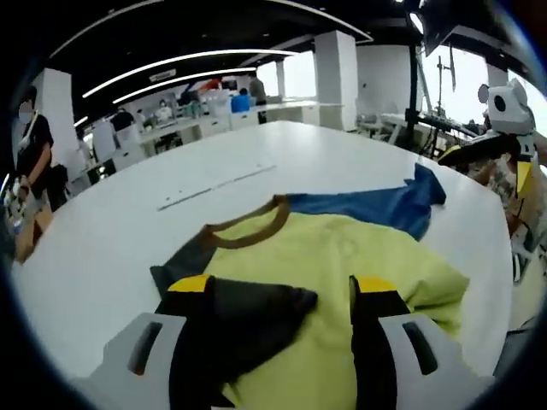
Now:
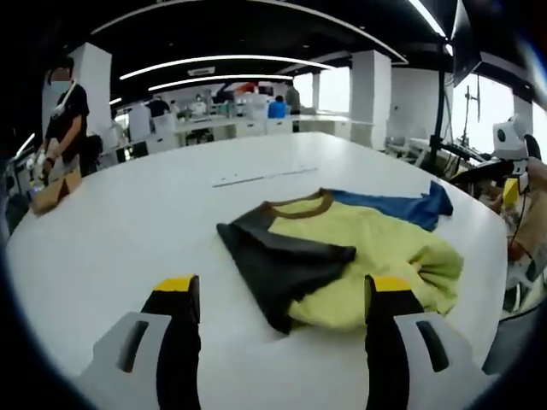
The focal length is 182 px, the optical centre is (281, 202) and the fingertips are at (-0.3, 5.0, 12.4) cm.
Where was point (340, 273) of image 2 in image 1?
[293, 337]
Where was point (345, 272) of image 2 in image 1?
[302, 331]
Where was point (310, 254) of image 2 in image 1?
[248, 313]
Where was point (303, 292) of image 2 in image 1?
[236, 373]
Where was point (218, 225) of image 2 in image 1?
[151, 270]
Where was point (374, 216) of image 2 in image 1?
[346, 226]
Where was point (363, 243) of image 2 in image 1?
[330, 276]
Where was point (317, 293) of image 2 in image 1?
[258, 372]
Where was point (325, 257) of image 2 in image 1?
[269, 314]
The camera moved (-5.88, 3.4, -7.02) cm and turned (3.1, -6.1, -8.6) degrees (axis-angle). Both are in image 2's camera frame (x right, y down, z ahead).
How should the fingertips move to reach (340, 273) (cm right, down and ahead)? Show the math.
Match in image 1: (293, 337)
Lens distortion: too large to triangulate
Depth by eye ≈ 17.8 cm
Right of the camera ≈ 6.4 cm
Down from the camera ≈ 7.7 cm
Offset = (right, down, depth) - fingertips = (6.4, 7.7, 17.8) - (-0.3, 5.0, 12.4) = (6.7, 2.7, 5.4) cm
Would closing now pinch that exact spot? no
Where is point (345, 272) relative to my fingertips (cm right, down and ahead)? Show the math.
Match in image 1: (302, 331)
Lens distortion: too large to triangulate
Depth by eye ≈ 18.0 cm
Right of the camera ≈ 7.1 cm
Down from the camera ≈ 7.7 cm
Offset = (right, down, depth) - fingertips = (7.1, 7.7, 18.0) - (-0.3, 5.0, 12.4) = (7.4, 2.7, 5.6) cm
Would closing now pinch that exact spot? no
